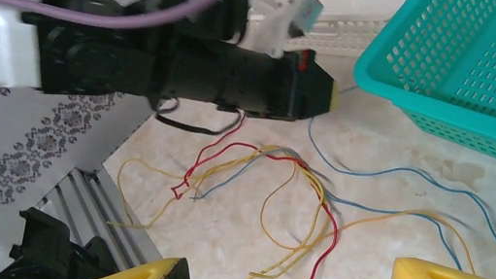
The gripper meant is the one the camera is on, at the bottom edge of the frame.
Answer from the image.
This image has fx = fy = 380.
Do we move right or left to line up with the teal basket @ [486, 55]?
Right
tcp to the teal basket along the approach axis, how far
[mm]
355 mm
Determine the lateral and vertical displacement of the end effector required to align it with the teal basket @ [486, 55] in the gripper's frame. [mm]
Right by 227 mm, down by 37 mm
